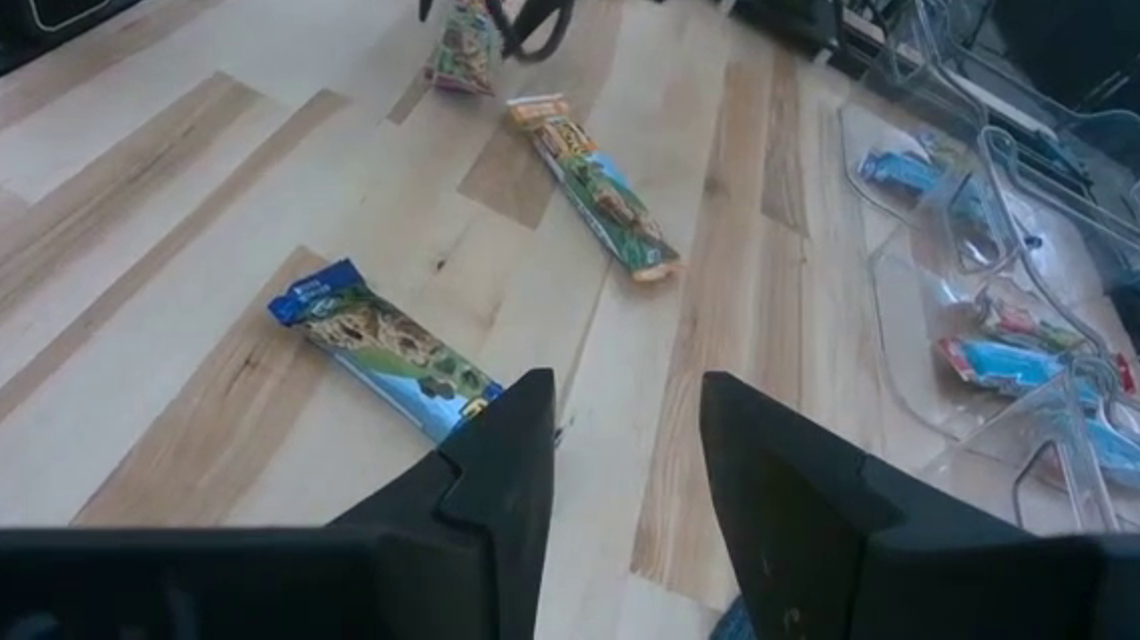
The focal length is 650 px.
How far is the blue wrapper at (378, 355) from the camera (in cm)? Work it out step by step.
Physical size ≈ 2.9 cm
Edges: (360, 378), (409, 319)
Apparent size = √((409 − 360)² + (378 − 319)²) = 77 px
Depth = focal length × physical size / apparent size = 650 × 2.9 / 77 = 24.5 cm
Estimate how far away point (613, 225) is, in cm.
35.0
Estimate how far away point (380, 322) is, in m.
0.257
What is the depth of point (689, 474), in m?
0.291
